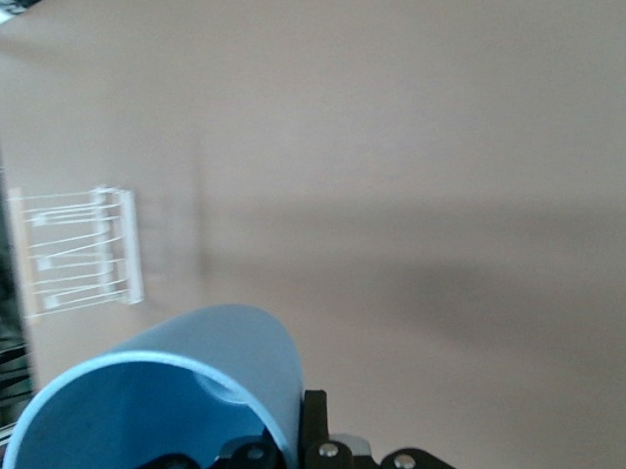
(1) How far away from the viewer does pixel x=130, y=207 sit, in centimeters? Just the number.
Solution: 92.3
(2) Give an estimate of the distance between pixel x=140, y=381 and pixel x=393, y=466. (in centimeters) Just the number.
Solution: 12.1
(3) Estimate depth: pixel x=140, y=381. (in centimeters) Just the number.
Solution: 18.7
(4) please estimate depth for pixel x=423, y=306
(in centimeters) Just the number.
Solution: 50.4
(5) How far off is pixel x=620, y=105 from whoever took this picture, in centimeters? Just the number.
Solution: 35.7
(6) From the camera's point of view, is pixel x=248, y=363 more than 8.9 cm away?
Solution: Yes
